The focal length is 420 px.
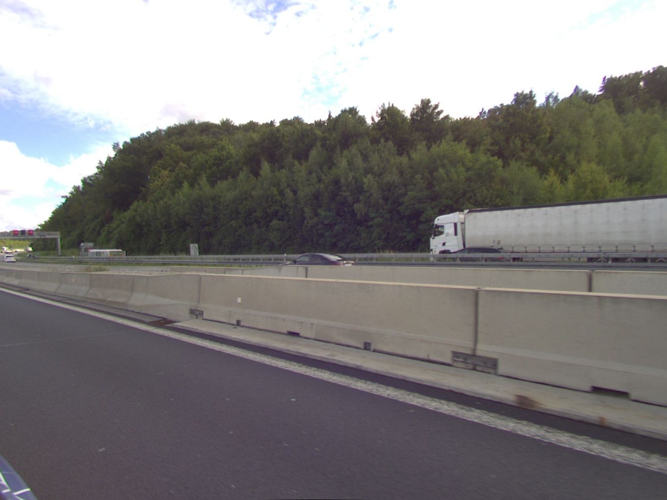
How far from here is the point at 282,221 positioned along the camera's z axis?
64.1 m

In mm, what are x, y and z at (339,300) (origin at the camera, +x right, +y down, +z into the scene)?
(94, 721, 6160)

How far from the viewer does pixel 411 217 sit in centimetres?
4594

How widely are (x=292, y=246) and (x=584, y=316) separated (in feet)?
175

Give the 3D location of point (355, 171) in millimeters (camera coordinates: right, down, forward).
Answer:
(2676, -9526, 51732)

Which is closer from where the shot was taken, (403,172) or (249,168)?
(403,172)

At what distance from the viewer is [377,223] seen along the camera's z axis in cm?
4531

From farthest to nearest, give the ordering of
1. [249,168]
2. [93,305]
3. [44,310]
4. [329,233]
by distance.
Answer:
[249,168]
[329,233]
[93,305]
[44,310]

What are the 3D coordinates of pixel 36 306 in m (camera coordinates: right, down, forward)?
(-9.03, 1.67, 12.31)

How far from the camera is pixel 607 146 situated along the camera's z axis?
165 feet

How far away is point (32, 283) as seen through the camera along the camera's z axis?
18717mm

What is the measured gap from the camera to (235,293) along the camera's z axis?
790 cm

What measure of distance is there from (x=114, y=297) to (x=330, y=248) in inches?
1592

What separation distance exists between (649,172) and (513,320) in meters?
57.8

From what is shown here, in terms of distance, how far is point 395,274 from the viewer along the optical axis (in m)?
8.55

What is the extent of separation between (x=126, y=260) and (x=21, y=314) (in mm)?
47988

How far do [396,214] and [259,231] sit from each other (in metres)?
22.9

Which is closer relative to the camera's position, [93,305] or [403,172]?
[93,305]

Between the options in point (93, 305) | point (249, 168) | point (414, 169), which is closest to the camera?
point (93, 305)

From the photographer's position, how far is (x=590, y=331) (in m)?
4.08

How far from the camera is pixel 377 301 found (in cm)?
576

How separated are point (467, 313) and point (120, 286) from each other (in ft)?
33.4

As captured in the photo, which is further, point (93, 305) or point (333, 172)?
point (333, 172)
